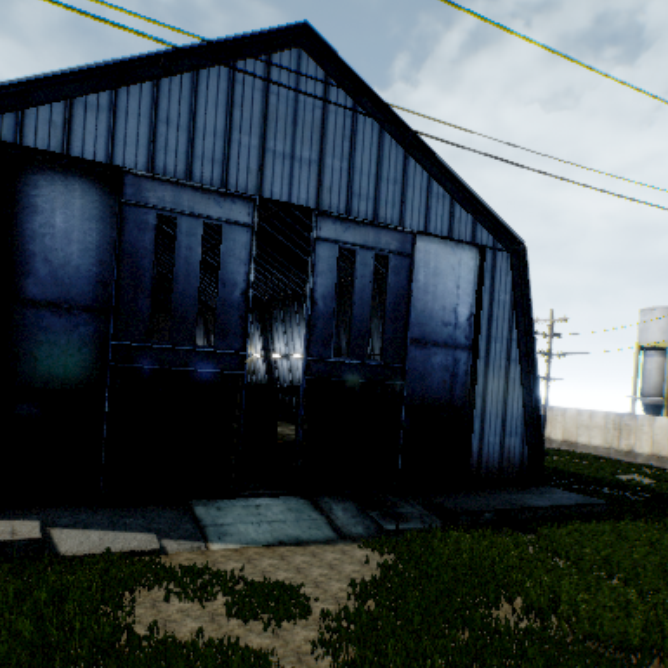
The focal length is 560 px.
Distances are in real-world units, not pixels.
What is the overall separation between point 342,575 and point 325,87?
1704 centimetres

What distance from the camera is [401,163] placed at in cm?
2311

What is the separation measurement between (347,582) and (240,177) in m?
13.6

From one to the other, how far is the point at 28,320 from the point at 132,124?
702cm

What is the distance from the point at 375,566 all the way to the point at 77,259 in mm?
12958

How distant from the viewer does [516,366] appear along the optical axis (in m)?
26.1

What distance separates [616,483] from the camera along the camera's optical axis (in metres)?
31.6

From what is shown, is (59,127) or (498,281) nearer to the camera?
(59,127)

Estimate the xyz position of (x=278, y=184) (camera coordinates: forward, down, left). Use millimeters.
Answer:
(20307, -5324, 2087)

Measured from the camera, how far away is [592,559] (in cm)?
1675

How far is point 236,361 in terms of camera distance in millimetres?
19089

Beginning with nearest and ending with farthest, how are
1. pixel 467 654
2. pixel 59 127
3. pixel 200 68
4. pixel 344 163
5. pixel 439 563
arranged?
1. pixel 467 654
2. pixel 439 563
3. pixel 59 127
4. pixel 200 68
5. pixel 344 163

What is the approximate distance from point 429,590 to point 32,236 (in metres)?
15.1

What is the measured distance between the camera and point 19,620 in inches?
360

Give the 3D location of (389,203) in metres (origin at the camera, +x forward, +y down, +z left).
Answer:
(22.76, -5.12, -2.09)

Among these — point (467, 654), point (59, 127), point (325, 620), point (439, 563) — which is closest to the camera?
point (467, 654)

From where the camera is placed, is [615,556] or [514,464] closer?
[615,556]

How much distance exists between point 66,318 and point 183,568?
869 cm

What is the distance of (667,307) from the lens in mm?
48746

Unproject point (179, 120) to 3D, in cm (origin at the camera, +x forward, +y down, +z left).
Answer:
(1854, -701, 517)

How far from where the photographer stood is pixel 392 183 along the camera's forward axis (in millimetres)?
22872

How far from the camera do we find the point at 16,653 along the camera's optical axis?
848 centimetres

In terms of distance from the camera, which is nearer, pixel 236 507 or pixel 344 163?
pixel 236 507
